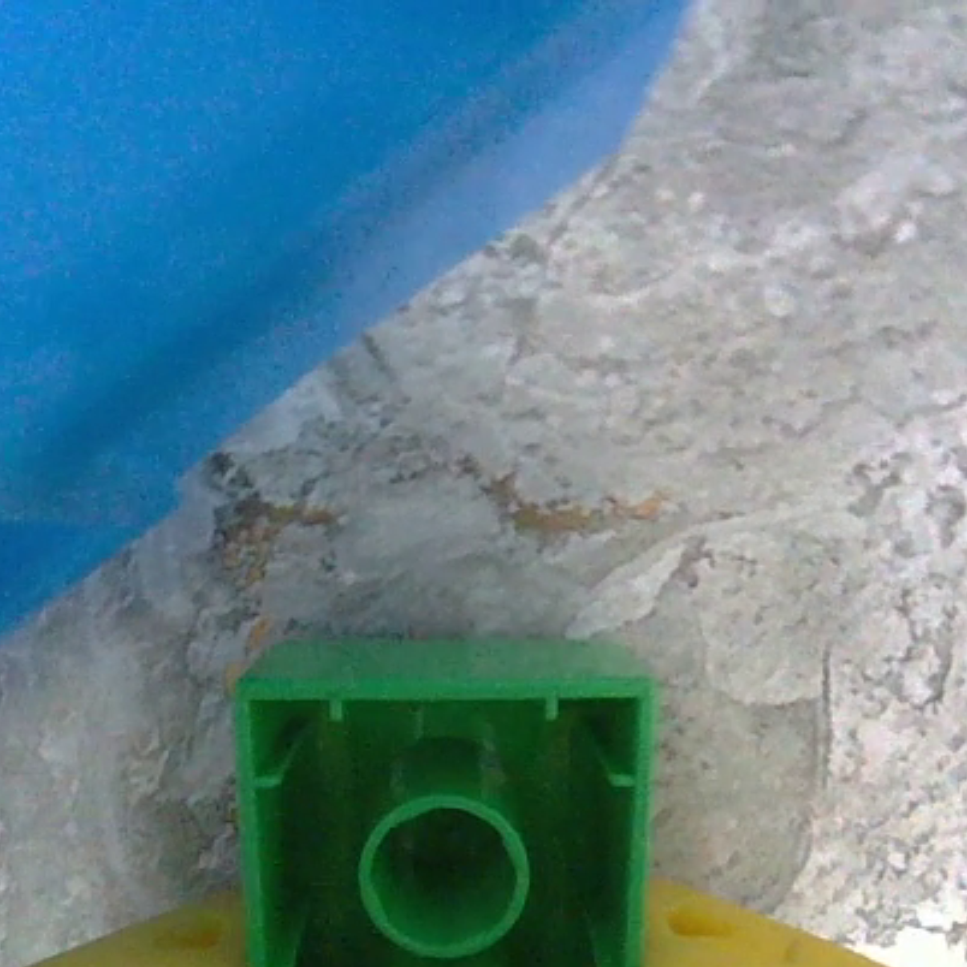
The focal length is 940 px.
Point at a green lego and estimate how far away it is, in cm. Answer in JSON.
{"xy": [446, 792], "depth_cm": 7.3}
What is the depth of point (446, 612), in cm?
9.3
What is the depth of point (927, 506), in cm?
9.1
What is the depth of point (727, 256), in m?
0.089
